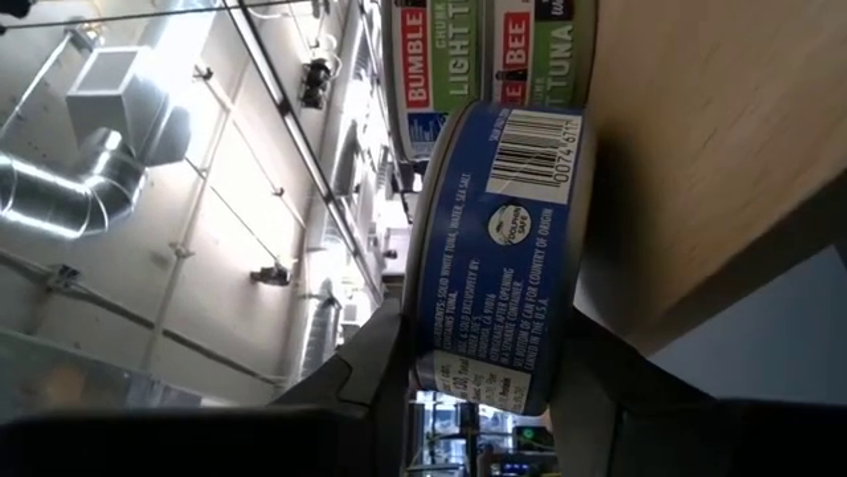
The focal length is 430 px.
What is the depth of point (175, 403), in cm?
252.6
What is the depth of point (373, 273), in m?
5.386
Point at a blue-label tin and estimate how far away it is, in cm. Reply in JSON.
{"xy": [507, 190], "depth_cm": 9.5}
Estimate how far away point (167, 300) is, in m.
2.880
